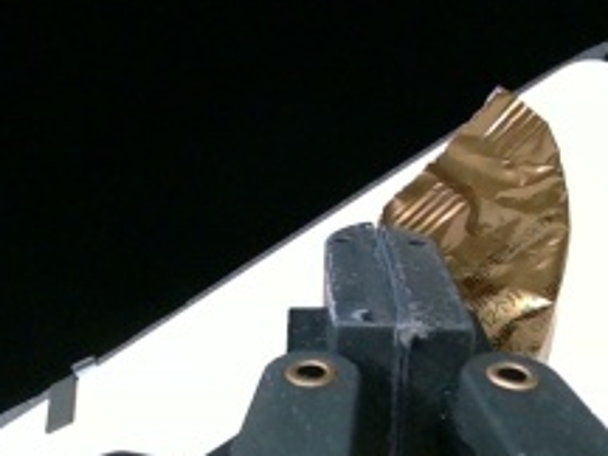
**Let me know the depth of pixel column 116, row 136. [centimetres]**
101.3cm

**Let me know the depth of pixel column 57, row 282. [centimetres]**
112.1cm

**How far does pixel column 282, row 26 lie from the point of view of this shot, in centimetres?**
101.0cm

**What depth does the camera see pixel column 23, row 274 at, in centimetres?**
109.2cm

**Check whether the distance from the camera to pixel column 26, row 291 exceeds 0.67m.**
yes

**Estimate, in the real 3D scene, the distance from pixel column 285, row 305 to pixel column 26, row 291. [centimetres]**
83.0cm

